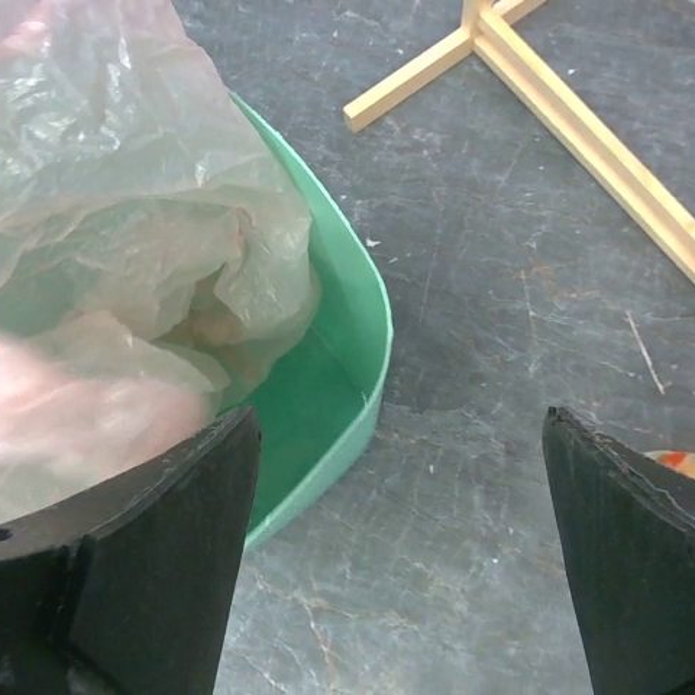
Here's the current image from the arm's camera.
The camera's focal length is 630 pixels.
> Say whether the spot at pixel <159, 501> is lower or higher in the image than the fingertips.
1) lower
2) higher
1) lower
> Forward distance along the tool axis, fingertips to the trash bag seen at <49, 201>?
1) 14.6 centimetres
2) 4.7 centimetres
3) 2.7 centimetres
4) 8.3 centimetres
4) 8.3 centimetres
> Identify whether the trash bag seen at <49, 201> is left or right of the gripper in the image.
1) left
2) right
1) left
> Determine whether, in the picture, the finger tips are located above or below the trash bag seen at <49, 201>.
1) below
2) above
1) below
